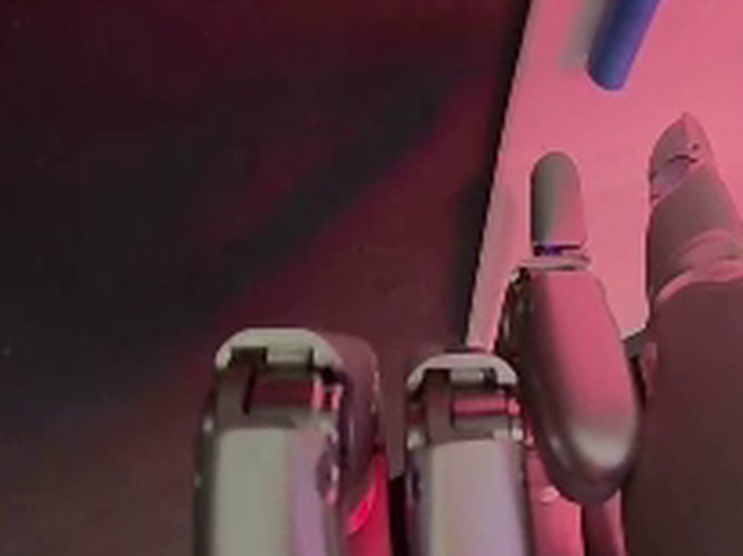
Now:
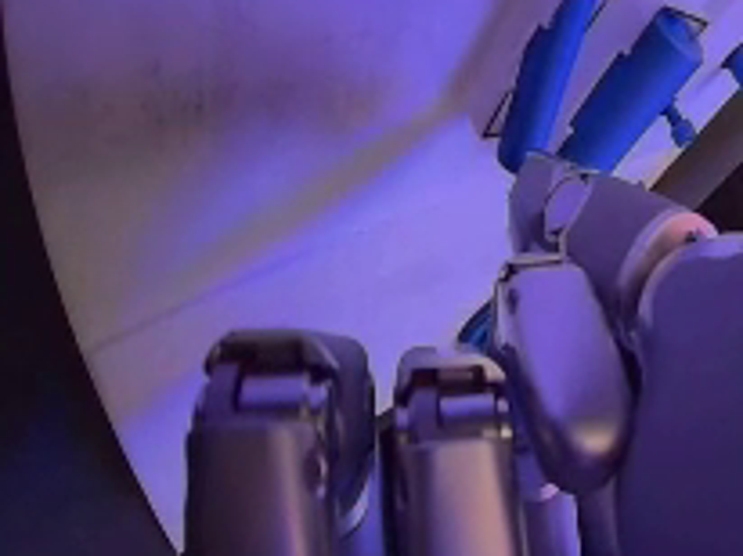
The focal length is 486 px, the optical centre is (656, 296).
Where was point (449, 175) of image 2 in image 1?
[740, 100]
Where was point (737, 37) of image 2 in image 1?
out of view
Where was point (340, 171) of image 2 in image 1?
[682, 75]
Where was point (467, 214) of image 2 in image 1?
[742, 141]
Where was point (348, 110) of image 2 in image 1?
[699, 29]
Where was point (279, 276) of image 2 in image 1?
[623, 151]
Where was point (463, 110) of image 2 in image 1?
out of view
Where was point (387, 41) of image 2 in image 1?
out of view
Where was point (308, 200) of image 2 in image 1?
[659, 92]
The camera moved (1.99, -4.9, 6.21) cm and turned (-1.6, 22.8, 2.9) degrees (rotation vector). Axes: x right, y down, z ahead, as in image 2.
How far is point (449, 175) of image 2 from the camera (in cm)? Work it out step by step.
Match in image 1: (740, 100)
Lens distortion: too large to triangulate
Estimated depth ≈ 16.5 cm
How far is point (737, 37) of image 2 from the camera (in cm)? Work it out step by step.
Match in image 1: out of view, so can't triangulate
Estimated depth ≈ 25.6 cm
